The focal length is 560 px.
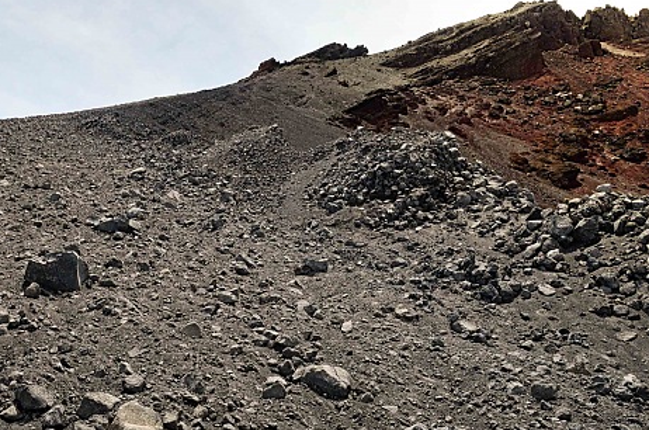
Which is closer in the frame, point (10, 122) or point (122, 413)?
point (122, 413)

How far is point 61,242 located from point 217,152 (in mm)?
10183

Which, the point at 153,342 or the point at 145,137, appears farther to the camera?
the point at 145,137

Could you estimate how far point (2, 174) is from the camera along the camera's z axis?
16414mm

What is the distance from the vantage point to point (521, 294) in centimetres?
1329

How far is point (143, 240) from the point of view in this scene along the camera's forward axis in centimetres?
1424

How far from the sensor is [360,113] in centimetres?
2780

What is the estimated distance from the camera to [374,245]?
16.1m

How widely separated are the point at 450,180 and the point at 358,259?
5707mm

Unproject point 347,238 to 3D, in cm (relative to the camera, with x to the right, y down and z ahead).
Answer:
(59, 64, 1664)

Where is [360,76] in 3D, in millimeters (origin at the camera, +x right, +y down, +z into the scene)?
(2080, -8547, 34677)

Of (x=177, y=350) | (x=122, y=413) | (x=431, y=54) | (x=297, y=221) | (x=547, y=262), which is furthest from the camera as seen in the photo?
(x=431, y=54)

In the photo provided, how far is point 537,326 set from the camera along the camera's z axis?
1212 centimetres

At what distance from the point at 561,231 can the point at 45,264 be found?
12.2 metres

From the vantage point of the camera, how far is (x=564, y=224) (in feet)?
49.9

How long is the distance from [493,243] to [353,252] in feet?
11.9

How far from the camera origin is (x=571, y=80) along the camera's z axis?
1260 inches

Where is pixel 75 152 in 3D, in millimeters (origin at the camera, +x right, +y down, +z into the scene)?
(-9390, -2343, 19875)

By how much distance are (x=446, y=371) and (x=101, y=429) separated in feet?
19.4

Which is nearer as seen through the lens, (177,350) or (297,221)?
(177,350)

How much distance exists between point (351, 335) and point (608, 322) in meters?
5.10

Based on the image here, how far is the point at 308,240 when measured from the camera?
16.5m

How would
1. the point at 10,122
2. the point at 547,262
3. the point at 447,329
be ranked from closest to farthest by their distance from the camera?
the point at 447,329 → the point at 547,262 → the point at 10,122
